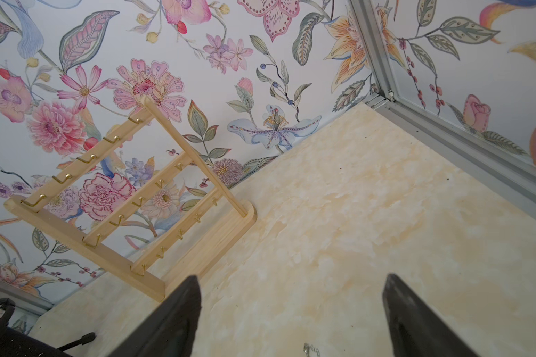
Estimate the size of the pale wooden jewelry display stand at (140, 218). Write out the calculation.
Real size ≈ 26.9 cm
Edges: (80, 156), (194, 274)
Size in pixels = √((194 - 80)² + (274 - 156)²) = 164 px
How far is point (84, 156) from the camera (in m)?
0.343
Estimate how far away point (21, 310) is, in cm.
69.1
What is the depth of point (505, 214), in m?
0.256
